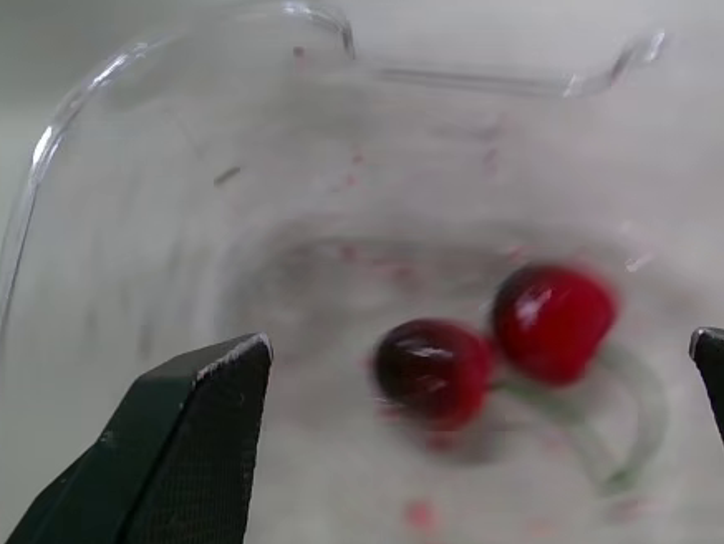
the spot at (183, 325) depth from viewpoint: 7.0 inches
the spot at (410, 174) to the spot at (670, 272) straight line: 3.2 inches
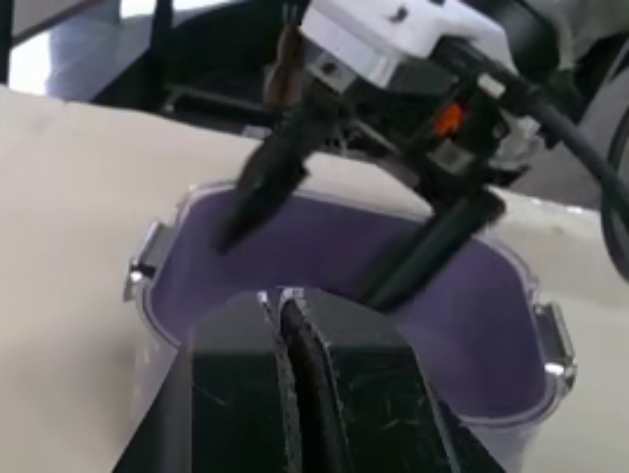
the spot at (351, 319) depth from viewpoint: 3.2 inches
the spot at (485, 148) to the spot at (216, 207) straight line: 4.1 inches
